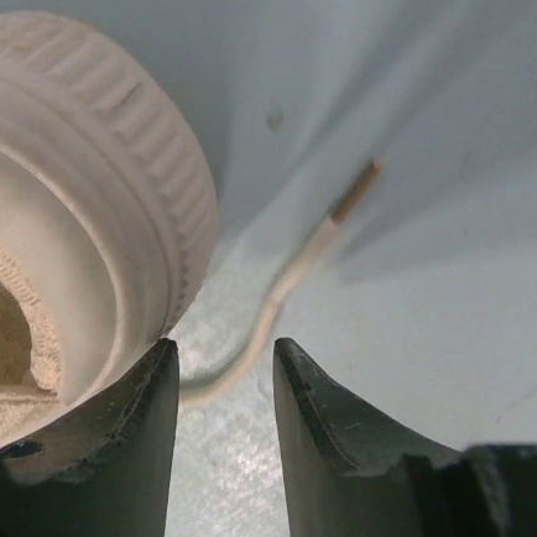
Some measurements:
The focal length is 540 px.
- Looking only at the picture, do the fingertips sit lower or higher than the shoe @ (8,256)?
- lower
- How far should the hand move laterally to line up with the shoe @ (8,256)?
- 45 millimeters left
